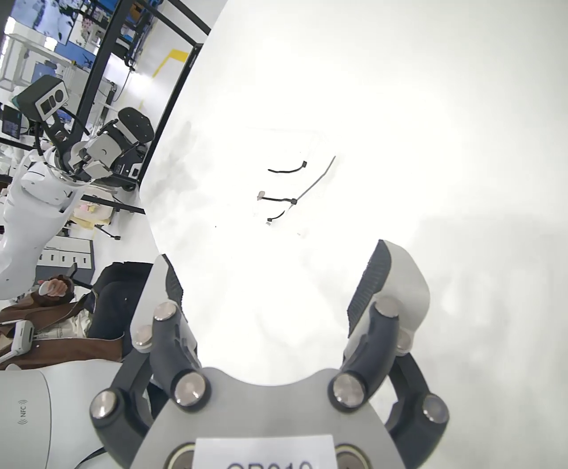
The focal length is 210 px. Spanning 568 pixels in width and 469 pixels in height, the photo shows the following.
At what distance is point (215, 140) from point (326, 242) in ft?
0.901

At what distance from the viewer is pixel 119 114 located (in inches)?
12.77

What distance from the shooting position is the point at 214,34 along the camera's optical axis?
44.7 cm

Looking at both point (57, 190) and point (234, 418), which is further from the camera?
point (57, 190)

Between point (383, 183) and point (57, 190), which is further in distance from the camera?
point (57, 190)

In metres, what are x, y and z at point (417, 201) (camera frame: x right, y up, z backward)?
(0.110, 0.024, -0.160)

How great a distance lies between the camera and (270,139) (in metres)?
0.276

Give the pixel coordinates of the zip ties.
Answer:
(291, 200)

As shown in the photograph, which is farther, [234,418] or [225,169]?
[225,169]

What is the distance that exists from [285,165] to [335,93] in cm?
9.5

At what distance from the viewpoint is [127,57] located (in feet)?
10.748

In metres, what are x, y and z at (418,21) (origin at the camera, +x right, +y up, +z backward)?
(0.134, 0.199, -0.175)

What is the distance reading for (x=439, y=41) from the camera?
162 mm

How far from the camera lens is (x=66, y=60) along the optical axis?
269.5 centimetres

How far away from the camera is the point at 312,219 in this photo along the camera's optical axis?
0.219 meters

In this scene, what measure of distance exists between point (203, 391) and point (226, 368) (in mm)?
250

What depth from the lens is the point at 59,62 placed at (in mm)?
2658

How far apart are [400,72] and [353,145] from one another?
3.03 inches
